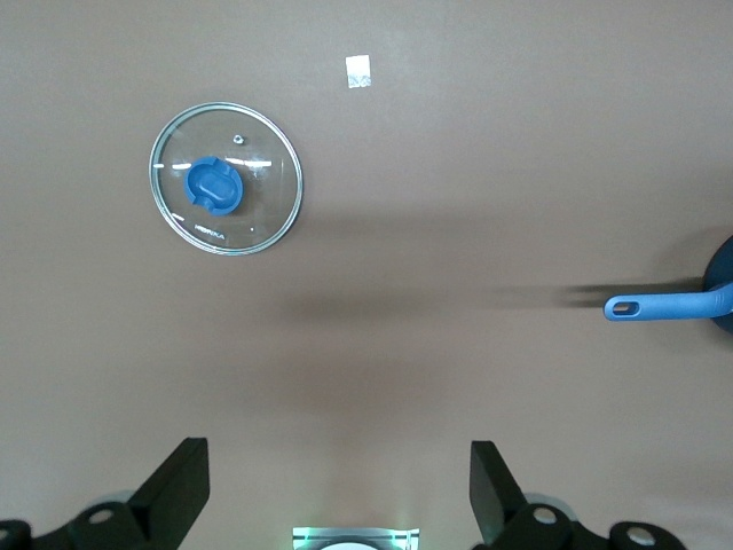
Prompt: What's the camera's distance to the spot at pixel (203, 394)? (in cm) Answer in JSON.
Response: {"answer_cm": 59.8}

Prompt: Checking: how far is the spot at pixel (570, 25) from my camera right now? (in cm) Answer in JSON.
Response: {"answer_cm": 45.7}

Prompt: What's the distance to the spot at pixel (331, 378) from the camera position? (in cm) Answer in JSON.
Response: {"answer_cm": 59.2}

